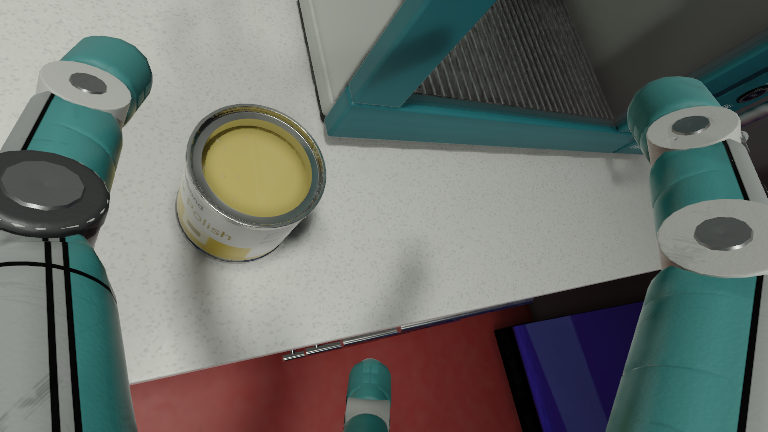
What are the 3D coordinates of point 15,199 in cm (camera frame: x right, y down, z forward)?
(-5.4, -0.2, 6.1)

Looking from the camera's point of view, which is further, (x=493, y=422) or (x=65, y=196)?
(x=493, y=422)

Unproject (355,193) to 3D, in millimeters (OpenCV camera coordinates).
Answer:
(-23, -18, 336)

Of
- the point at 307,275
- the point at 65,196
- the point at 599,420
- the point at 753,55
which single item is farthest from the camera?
the point at 599,420

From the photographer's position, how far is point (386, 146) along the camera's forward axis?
0.369 metres

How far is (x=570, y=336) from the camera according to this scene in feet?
4.141

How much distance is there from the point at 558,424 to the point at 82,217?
1515 millimetres

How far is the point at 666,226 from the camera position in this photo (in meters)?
0.072

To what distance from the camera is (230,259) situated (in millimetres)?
264

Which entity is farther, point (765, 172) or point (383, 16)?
point (765, 172)

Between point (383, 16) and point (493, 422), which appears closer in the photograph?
point (383, 16)

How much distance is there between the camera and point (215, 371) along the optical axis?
105.4cm

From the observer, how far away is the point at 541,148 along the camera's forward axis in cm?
45.1

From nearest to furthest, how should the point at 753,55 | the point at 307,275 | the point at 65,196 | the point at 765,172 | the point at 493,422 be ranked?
the point at 65,196 → the point at 307,275 → the point at 753,55 → the point at 765,172 → the point at 493,422

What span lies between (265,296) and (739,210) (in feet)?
0.823

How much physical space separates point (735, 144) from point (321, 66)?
0.950ft

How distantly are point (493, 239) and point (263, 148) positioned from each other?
0.233 m

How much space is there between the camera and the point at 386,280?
32.1 cm

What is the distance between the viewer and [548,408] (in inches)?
52.53

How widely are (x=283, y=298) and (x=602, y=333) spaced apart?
115.5 centimetres

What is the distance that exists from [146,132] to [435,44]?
0.191 meters

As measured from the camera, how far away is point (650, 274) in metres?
1.267

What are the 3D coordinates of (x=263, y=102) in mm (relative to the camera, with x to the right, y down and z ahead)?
(-93, -87, 325)
